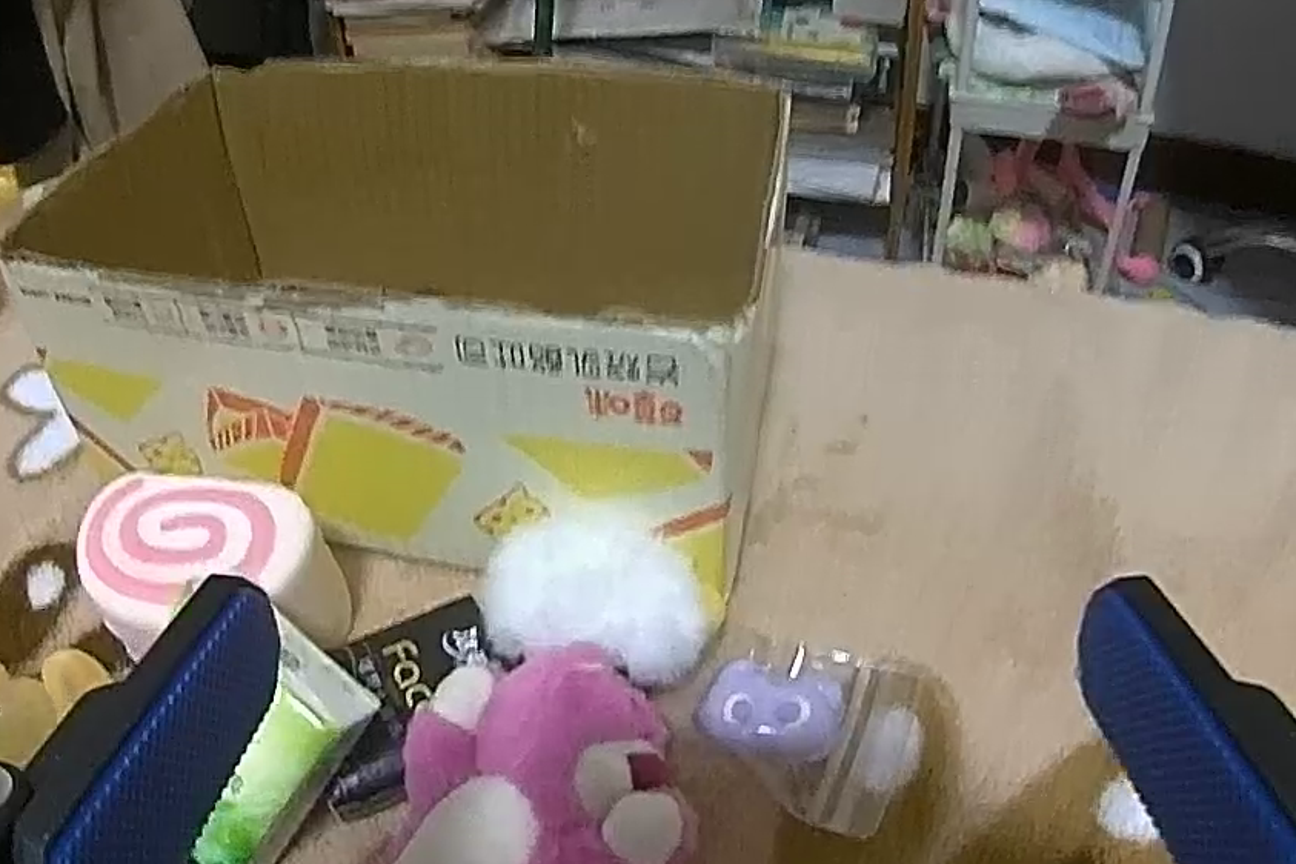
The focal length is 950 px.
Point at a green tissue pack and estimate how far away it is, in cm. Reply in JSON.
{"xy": [275, 766], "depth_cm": 19.2}
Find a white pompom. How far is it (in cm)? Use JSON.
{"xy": [592, 591], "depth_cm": 24.1}
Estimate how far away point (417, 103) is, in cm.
35.6
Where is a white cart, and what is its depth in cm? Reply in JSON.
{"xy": [1070, 28], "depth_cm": 81.5}
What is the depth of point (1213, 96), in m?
1.172
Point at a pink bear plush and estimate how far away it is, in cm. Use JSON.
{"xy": [517, 844], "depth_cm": 19.2}
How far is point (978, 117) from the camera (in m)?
0.842
